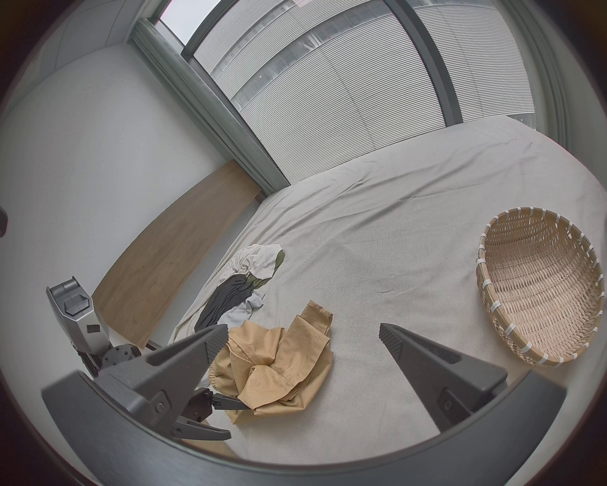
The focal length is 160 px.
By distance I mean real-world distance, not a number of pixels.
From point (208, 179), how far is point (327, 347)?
1.326 meters

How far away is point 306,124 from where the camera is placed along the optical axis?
1.062 m

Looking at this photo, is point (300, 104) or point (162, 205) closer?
point (162, 205)

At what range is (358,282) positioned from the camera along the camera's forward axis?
37.0cm

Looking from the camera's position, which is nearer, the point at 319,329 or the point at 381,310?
the point at 381,310

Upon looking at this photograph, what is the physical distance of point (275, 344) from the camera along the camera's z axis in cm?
32.5

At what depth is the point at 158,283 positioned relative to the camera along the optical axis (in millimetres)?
732

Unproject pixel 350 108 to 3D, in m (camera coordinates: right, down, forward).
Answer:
(0.325, -0.919, 0.887)

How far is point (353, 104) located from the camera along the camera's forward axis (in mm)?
865

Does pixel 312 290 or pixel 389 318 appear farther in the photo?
pixel 312 290

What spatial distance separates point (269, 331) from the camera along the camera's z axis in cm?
36.1

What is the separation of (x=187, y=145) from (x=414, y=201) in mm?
1578

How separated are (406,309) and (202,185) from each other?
4.430ft

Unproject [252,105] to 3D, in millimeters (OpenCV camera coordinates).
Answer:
(-410, -1124, 1057)

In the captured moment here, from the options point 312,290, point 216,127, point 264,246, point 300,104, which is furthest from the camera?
point 216,127

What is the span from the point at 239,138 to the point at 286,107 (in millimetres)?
438

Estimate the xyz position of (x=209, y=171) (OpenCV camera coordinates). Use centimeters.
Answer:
(-78.2, -60.9, 119.6)

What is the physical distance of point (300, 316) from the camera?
13.67 inches

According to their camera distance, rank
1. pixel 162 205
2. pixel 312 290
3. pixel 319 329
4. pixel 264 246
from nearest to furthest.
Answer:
pixel 319 329 → pixel 312 290 → pixel 264 246 → pixel 162 205

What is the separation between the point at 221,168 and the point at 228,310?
1.175 meters

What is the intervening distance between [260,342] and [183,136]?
5.181ft

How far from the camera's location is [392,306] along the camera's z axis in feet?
0.929

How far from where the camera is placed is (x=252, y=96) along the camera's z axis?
996mm
